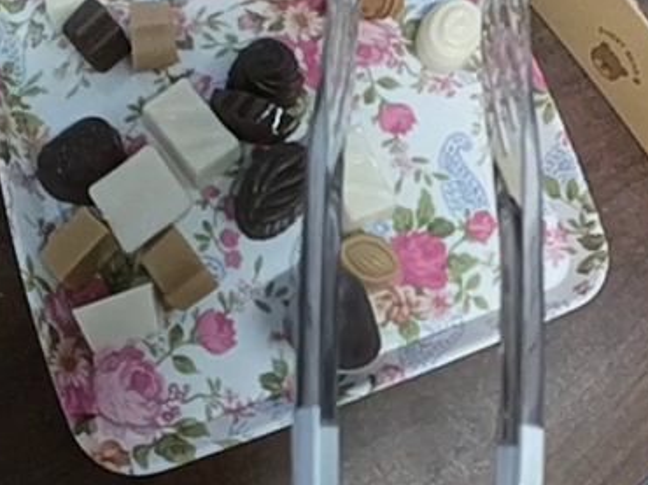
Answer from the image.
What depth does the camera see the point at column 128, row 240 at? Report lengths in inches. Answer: 7.4
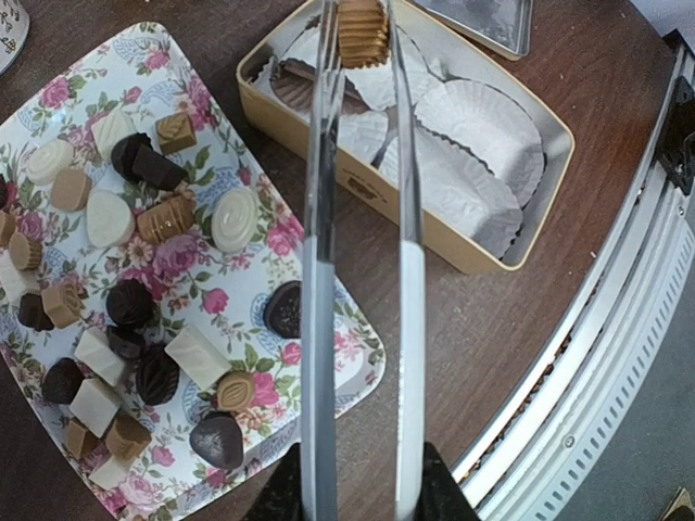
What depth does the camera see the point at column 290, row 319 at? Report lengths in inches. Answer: 7.6
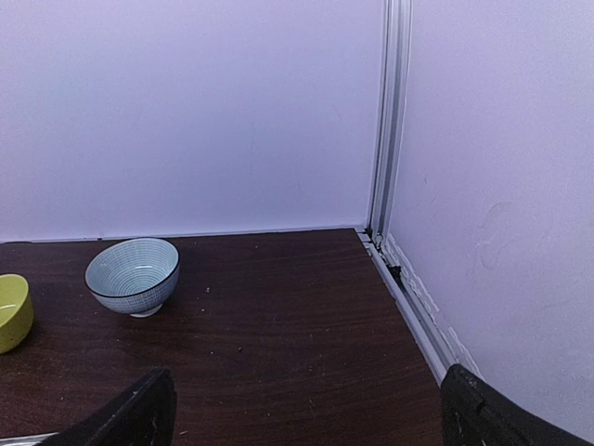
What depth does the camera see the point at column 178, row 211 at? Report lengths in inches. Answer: 19.0
